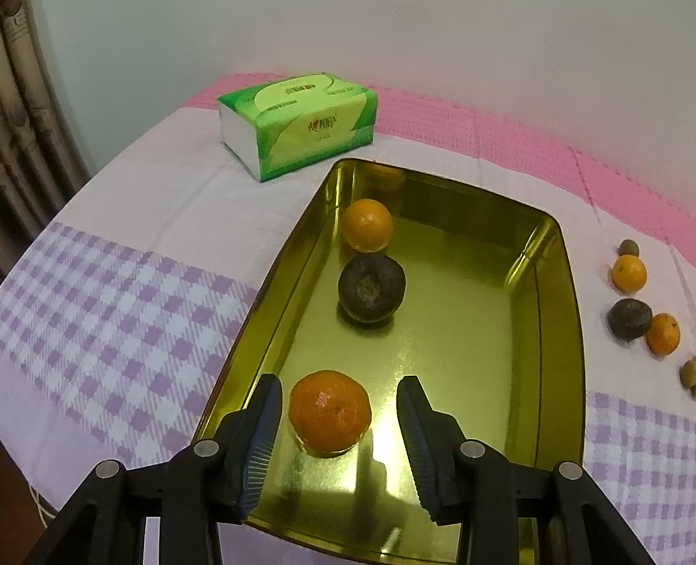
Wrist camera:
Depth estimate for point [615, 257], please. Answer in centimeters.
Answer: 27.5 centimeters
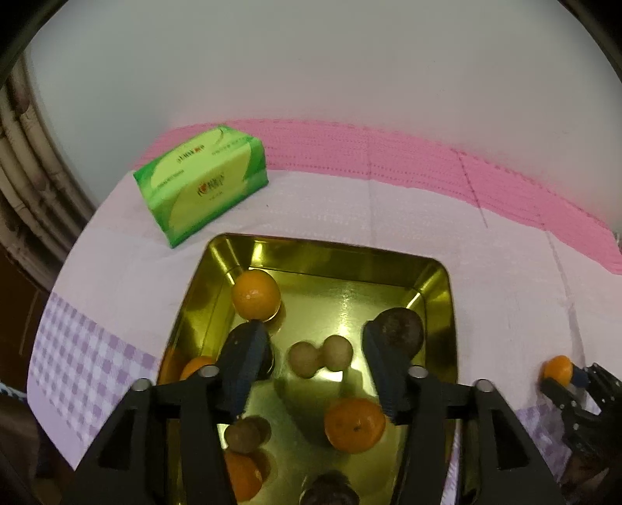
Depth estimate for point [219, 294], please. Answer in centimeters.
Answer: 18.1 centimeters
